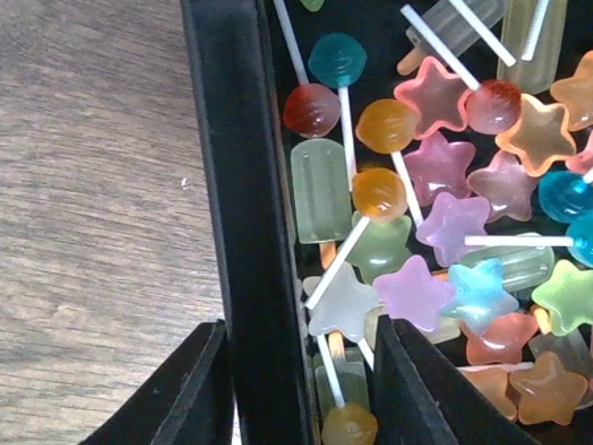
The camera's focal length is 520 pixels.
To close the sideways distance to the candies, should the arm shift right or left as seen by the wrist camera?
Right.
Which way should a virtual pan shift the view, left or right, so that the candies drifts toward the edge?
Left.
